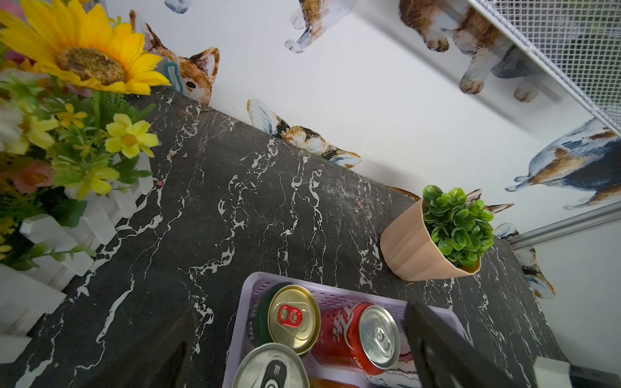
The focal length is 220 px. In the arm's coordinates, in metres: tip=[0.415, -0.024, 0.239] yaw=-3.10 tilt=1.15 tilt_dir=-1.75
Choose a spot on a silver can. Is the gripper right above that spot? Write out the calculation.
Silver can: pixel (270, 368)
Spot straight below the gripper: (233, 336)
Gap right in the picture ≈ 0.020 m
Gap up in the picture ≈ -0.022 m
Picture right, in the arm's axes = (cos(yaw), sin(yaw)) = (cos(-3.10), sin(-3.10)) = (-0.999, -0.042)
Picture up, in the arm's axes = (-sin(yaw), cos(yaw)) = (0.042, -0.999)
Move = gap right × picture right + gap up × picture up = 0.020 × (-0.999, -0.042) + (-0.022) × (0.042, -0.999) = (-0.021, 0.021) m
Target = tip + move = (0.415, -0.024) + (-0.021, 0.021) = (0.394, -0.003) m
Distance to move = √((-0.021)² + 0.021²) = 0.030 m
Lined up (within 0.02 m)? 0.030 ≥ 0.02, so no
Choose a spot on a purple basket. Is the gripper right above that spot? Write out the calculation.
Purple basket: pixel (333, 298)
Spot straight below the gripper: (233, 336)
Gap right in the picture ≈ 0.116 m
Gap up in the picture ≈ 0.040 m
Picture right, in the arm's axes = (cos(yaw), sin(yaw)) = (cos(-3.10), sin(-3.10)) = (-0.999, -0.042)
Picture up, in the arm's axes = (-sin(yaw), cos(yaw)) = (0.042, -0.999)
Move = gap right × picture right + gap up × picture up = 0.116 × (-0.999, -0.042) + 0.040 × (0.042, -0.999) = (-0.114, -0.045) m
Target = tip + move = (0.415, -0.024) + (-0.114, -0.045) = (0.301, -0.069) m
Distance to move = √((-0.114)² + (-0.045)²) = 0.123 m
Lined up (within 0.02 m)? 0.123 ≥ 0.02, so no
